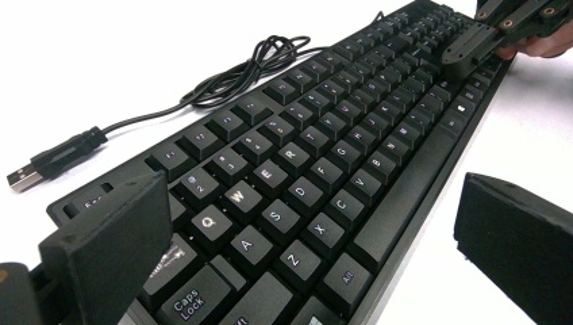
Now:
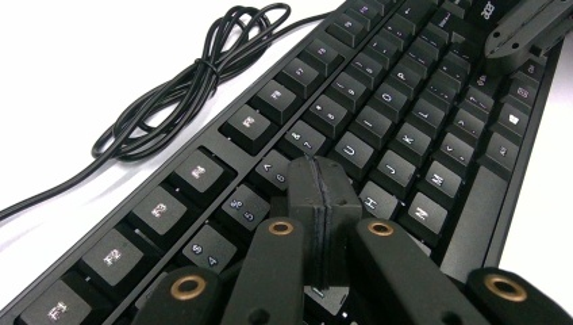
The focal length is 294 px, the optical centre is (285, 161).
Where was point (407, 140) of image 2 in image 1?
[384, 109]
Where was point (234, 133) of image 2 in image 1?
[272, 92]
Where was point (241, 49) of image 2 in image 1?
[275, 57]
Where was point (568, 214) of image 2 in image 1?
[503, 173]
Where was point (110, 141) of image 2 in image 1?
[190, 96]
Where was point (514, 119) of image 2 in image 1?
[461, 108]
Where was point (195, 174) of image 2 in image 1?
[249, 106]
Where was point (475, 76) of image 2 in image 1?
[437, 82]
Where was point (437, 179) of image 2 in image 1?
[403, 130]
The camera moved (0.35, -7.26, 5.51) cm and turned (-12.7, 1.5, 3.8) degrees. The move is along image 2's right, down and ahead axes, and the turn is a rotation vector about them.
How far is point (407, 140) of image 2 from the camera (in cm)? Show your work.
Match in image 1: (384, 109)
Lens distortion: small
Without the rotation = (384, 109) rotated by (12.7, -1.5, -3.8) degrees = (376, 32)
Disparity in y = 32 - 140 = -108 px
Pixels from centre = 32 - 161 = -129 px
Depth = (focal length * move down - pixels from centre * move ahead) / disparity = (294 * (-7.26) - (-129) * 5.51) / (-108) = (-2134.44 - (-710.79)) / (-108) = -1423.65 / (-108) = 13.2 cm
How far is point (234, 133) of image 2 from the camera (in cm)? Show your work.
Match in image 1: (272, 92)
Lens distortion: small
Without the rotation = (272, 92) rotated by (12.7, -1.5, -3.8) degrees = (256, 19)
Disparity in y = 19 - 133 = -114 px
Pixels from centre = 19 - 161 = -142 px
Depth = (focal length * move down - pixels from centre * move ahead) / disparity = (294 * (-7.26) - (-142) * 5.51) / (-114) = (-2134.44 - (-782.42)) / (-114) = -1352.02 / (-114) = 11.9 cm
